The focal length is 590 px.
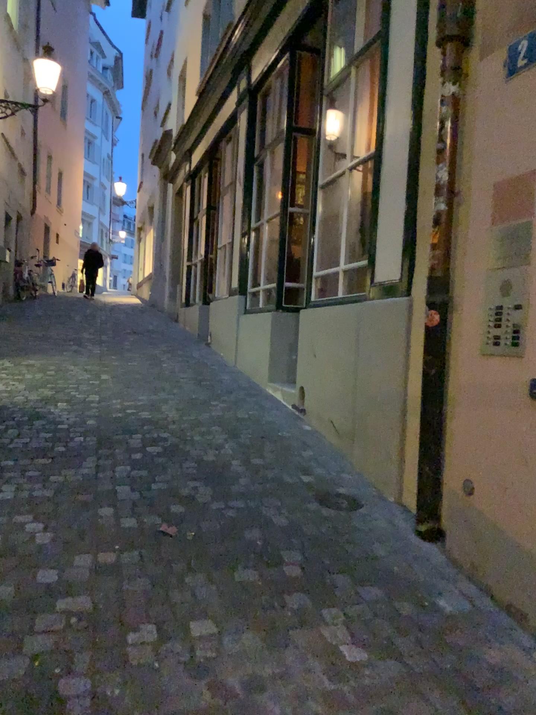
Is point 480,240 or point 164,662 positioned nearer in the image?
point 164,662

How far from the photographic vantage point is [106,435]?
13.3 feet

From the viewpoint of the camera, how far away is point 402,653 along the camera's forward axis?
2.02m

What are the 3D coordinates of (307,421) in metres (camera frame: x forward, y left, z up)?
(4.62, -0.31, -0.56)

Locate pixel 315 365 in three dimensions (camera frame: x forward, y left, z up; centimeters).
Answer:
(458, -38, -13)

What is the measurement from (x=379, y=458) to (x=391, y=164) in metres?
1.77

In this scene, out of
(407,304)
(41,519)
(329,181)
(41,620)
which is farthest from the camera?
(329,181)

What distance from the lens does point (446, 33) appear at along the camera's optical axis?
3.01 metres

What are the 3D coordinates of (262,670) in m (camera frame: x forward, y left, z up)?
(1.85, 0.01, -1.00)

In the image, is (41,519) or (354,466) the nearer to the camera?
(41,519)

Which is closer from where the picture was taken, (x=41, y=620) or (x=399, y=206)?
(x=41, y=620)

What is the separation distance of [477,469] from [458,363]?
0.50 metres

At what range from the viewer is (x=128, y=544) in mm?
2582

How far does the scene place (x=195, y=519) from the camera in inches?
114

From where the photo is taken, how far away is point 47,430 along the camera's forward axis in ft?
13.4

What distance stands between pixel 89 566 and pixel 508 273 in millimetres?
2071

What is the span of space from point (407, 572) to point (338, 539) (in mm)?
364

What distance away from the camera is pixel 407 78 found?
11.1 ft

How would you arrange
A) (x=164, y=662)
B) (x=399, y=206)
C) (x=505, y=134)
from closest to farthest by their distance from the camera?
(x=164, y=662)
(x=505, y=134)
(x=399, y=206)

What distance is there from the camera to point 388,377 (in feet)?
11.2

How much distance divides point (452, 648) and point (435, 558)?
630mm

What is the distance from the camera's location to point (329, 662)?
75.8 inches

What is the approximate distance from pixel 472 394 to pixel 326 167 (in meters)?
2.81
